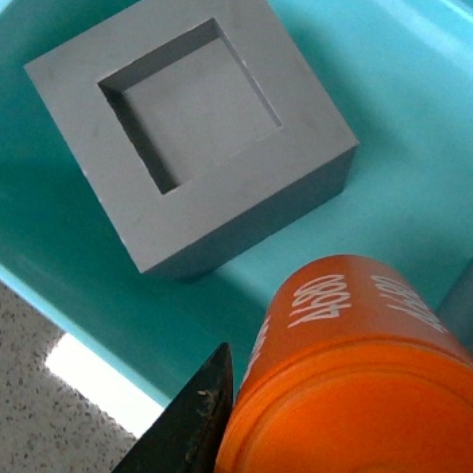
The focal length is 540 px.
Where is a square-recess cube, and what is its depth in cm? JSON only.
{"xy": [206, 135], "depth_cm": 20.6}
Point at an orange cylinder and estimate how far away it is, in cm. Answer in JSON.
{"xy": [371, 442], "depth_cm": 7.1}
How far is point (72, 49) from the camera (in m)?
0.20
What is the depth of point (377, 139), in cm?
27.4
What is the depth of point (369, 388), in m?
0.07
